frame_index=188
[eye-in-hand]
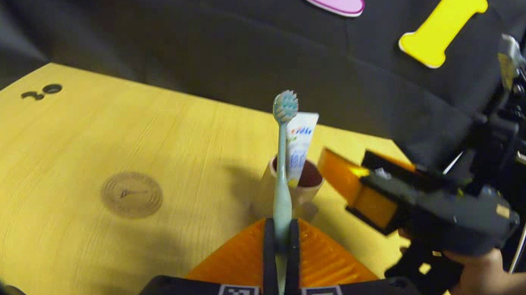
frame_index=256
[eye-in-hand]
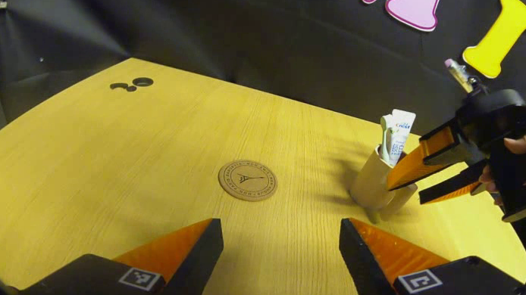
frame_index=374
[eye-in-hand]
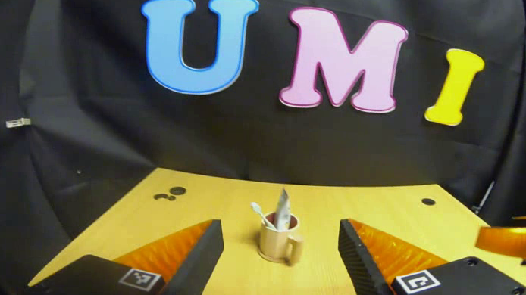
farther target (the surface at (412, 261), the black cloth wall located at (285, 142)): The black cloth wall located at (285, 142)
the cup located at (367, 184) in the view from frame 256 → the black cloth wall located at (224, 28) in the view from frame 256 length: 488 millimeters
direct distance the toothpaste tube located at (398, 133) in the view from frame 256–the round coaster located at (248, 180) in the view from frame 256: 249 millimeters
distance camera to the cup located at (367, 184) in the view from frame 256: 351 millimeters
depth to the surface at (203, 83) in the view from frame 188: 550 millimeters
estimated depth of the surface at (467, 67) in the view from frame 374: 571 millimeters
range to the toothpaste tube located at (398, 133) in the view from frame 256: 343 millimeters
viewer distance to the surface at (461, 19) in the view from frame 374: 501 millimeters
